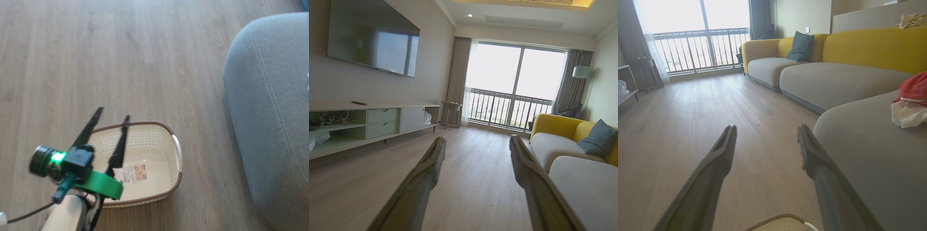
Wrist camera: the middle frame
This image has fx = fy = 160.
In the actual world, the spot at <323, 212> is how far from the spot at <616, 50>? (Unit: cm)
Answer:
roughly 351.4 centimetres
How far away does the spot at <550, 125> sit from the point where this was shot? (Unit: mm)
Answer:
roughly 2356 millimetres
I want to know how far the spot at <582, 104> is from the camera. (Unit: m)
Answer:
roughly 2.726 metres
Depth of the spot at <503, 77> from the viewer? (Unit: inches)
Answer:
roughly 131.5 inches
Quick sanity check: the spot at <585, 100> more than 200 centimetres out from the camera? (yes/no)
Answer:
yes
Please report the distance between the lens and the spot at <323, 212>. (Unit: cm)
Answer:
roughly 87.1 centimetres
